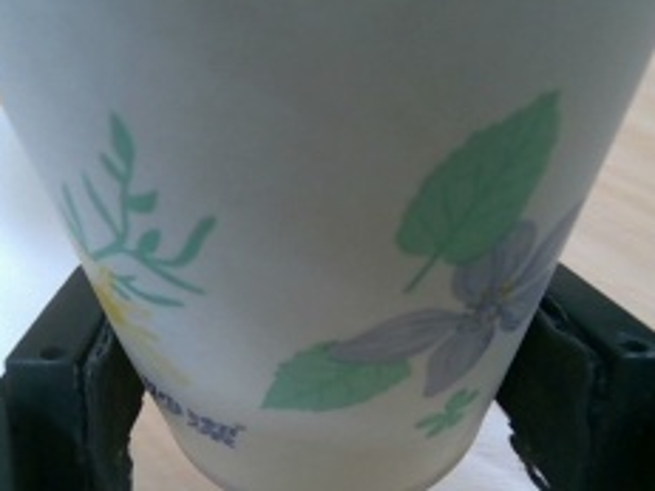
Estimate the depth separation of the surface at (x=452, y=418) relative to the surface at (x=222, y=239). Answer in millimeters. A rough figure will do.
By about 28mm.
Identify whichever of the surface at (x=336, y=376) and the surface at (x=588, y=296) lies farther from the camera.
Farther: the surface at (x=588, y=296)
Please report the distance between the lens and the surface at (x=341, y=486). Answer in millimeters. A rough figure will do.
I'd say 78mm.
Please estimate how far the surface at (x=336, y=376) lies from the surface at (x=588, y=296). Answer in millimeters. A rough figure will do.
Estimated: 42mm.
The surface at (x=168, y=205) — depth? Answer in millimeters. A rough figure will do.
45mm from the camera.
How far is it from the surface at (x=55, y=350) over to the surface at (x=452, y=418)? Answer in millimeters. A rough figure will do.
I'd say 48mm.
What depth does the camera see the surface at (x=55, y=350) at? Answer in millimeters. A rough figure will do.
Estimated at 69mm.
